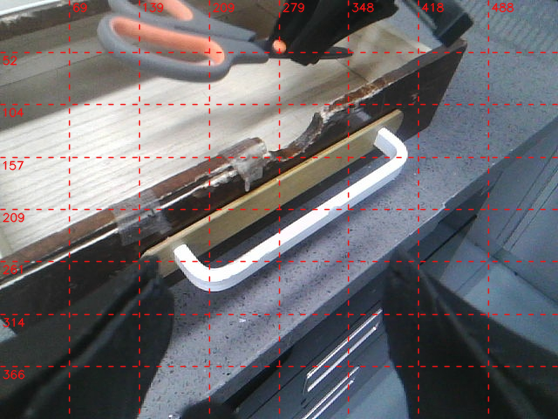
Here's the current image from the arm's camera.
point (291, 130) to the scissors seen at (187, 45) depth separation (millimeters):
94
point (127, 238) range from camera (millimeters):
192
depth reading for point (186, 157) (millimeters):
302
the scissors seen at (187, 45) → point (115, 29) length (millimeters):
41
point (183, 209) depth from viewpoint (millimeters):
206
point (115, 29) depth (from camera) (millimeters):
210
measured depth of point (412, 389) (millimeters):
99
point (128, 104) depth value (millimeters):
339
